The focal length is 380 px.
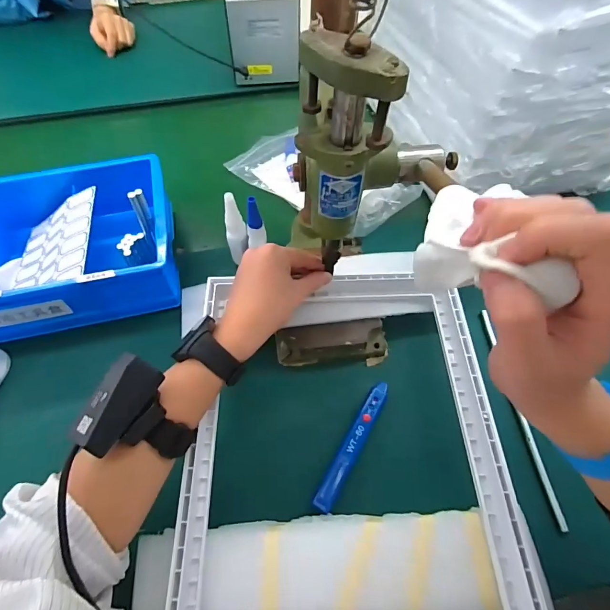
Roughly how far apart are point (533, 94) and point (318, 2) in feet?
1.623

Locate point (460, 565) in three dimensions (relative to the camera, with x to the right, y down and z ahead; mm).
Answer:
(123, 208, 310)

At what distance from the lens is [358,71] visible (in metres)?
0.221

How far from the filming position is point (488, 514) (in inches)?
12.89

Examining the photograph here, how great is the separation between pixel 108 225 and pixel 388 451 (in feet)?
1.357

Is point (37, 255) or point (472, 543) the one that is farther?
point (37, 255)

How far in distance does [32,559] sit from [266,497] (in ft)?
0.625

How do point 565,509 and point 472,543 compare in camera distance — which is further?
point 565,509

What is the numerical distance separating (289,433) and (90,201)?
1.220ft

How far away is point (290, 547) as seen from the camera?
31.8 centimetres

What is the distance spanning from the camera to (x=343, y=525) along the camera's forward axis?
0.329 meters

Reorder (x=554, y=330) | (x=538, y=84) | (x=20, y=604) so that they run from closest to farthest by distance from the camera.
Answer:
(x=554, y=330)
(x=20, y=604)
(x=538, y=84)

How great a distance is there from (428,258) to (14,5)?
1.103 meters

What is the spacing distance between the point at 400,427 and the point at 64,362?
418 mm

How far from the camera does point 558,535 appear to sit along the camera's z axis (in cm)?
36.4

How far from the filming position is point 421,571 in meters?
0.309

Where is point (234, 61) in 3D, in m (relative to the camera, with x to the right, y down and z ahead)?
(-0.129, -0.437, 0.683)

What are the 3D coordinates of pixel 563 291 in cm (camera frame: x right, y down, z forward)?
(12.2, -0.6, 18.6)

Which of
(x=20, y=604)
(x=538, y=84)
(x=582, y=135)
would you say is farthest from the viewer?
(x=582, y=135)

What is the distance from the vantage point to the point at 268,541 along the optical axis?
32.1 cm

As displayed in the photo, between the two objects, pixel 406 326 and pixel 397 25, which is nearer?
pixel 406 326

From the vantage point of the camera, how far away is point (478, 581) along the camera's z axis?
310 millimetres

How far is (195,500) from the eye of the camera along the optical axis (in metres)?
0.330
